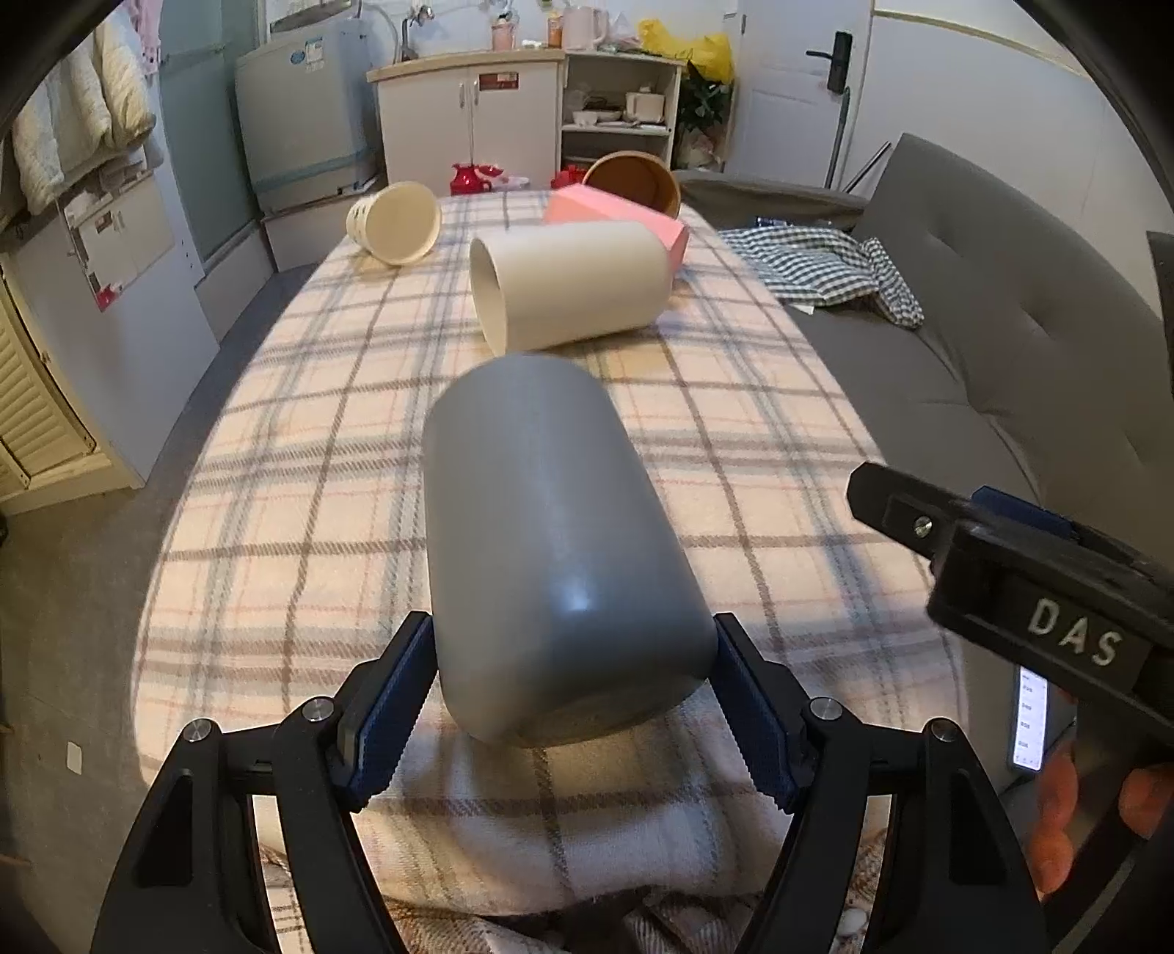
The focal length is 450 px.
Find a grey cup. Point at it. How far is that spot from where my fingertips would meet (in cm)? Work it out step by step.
Where the fingertips would meet: pixel (568, 620), depth ≈ 13.1 cm
Grey cup: pixel (546, 543), depth ≈ 9.3 cm
Ahead = object depth − fingertip depth = 9.3 − 13.1 = -3.8 cm
Right of the fingertips ≈ -0.5 cm
Down from the fingertips ≈ -2.6 cm
Distance = √(ahead² + right² + down²) = √((-3.8)² + (-0.5)² + (-2.6)²) = 4.6 cm
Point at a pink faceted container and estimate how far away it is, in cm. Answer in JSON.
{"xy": [599, 205], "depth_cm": 27.1}
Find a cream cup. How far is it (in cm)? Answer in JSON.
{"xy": [395, 221], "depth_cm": 30.0}
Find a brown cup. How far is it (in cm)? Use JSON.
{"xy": [635, 180], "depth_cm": 34.0}
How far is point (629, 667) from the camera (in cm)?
8.4
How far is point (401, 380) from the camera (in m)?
0.233
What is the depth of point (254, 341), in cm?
116.1
